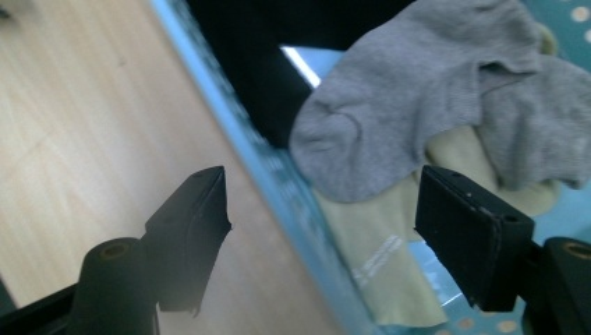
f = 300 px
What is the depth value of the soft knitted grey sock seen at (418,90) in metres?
0.174 m
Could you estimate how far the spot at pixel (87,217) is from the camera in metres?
0.209 m
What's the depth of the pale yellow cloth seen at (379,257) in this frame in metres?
0.185 m
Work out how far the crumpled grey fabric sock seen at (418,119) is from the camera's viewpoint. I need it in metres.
0.175 m
